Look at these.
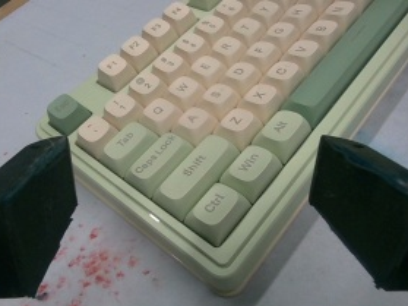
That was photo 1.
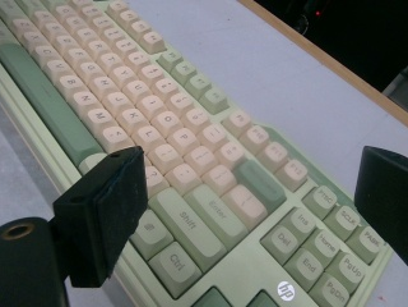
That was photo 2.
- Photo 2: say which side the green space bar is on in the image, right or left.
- Left
